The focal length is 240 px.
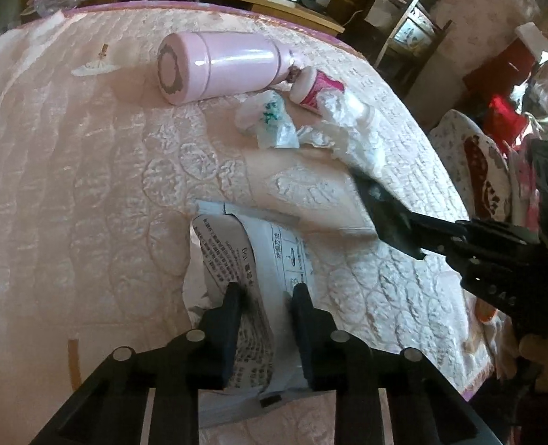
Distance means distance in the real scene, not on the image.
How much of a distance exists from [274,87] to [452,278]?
31.7cm

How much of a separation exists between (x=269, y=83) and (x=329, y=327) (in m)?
0.24

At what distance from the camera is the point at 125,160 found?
15.3cm

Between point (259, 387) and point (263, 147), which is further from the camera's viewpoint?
point (263, 147)

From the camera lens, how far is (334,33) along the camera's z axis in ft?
3.48

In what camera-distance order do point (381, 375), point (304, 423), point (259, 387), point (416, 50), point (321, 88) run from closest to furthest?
point (381, 375) < point (259, 387) < point (304, 423) < point (321, 88) < point (416, 50)

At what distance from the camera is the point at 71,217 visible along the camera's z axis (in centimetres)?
11.9

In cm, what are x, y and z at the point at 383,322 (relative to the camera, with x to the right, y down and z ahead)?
(8.9, 7.9, 17.0)

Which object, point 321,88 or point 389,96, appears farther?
point 389,96

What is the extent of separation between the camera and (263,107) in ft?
0.63

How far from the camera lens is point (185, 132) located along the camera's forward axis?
0.18m

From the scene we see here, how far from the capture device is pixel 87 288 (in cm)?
10.7

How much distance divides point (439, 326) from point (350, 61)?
0.57 m

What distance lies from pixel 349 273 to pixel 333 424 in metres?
0.11

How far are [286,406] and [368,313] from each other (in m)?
0.09

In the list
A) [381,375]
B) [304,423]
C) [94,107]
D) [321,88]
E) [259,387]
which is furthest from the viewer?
[321,88]

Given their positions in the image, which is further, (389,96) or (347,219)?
(389,96)

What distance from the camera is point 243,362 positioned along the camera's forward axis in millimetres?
97

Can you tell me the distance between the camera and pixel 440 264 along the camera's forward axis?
0.24 metres

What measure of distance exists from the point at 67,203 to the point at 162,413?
5.95 inches

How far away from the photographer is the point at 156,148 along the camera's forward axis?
0.17 m

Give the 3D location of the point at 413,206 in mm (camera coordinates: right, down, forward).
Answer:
(169, -21, 260)

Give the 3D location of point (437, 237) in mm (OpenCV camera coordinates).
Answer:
(116, 9, 144)
